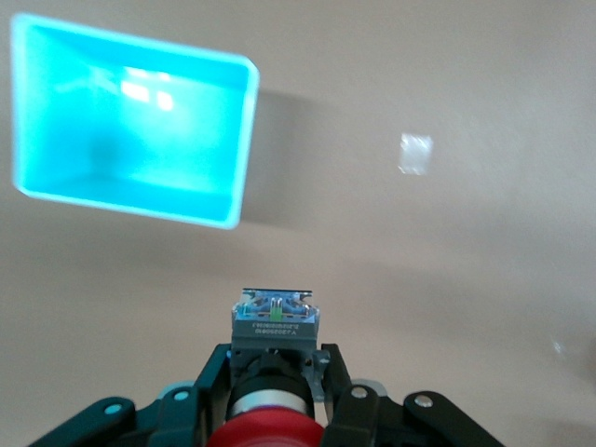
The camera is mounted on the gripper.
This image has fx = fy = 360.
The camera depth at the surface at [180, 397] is 11.4 cm.
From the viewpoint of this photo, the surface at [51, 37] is 22.9 cm away.
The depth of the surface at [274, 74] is 29.0 cm.
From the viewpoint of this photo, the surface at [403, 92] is 29.7 cm away.
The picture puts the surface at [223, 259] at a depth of 32.3 cm.
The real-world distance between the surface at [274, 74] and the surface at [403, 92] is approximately 10.7 cm.
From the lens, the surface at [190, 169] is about 30.5 cm away.
